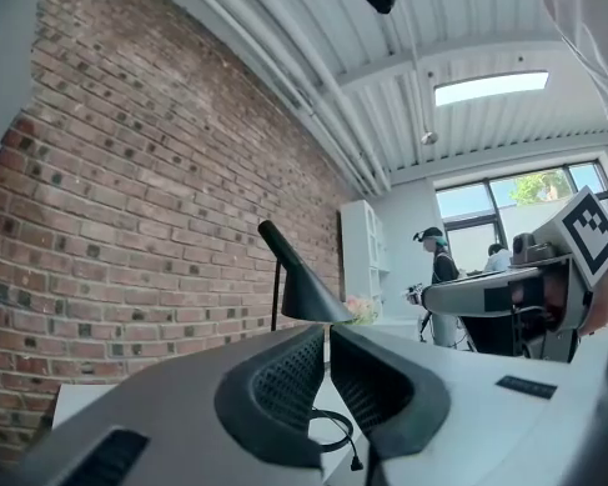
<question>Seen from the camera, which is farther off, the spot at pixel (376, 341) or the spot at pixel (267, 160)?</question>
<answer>spot at pixel (267, 160)</answer>
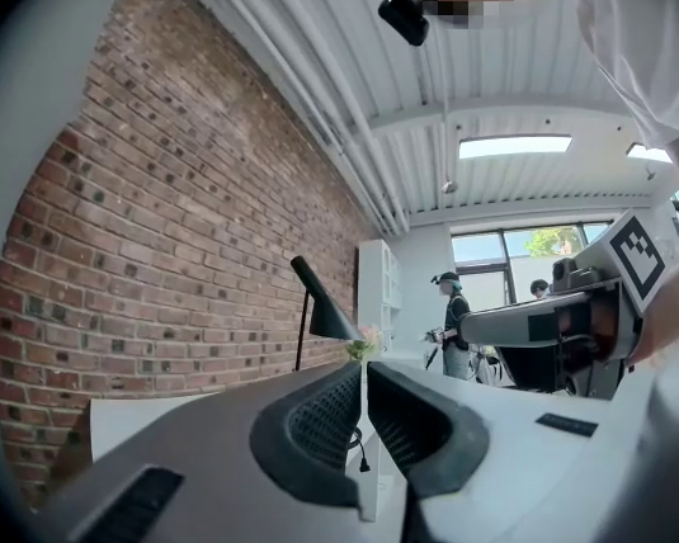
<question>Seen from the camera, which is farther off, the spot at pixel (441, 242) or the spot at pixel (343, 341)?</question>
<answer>spot at pixel (441, 242)</answer>
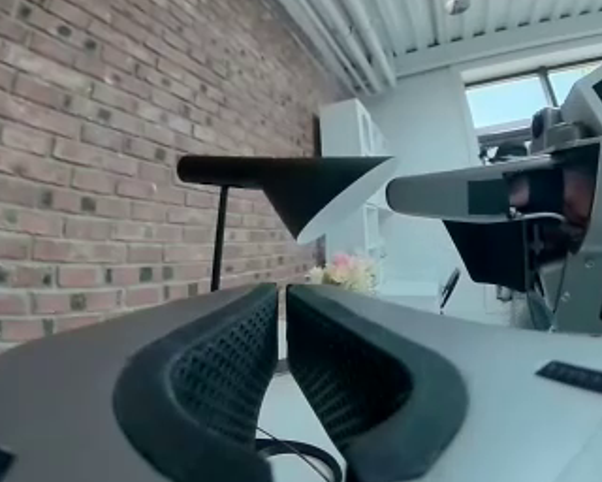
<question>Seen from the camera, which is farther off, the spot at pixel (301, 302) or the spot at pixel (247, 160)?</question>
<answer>spot at pixel (247, 160)</answer>
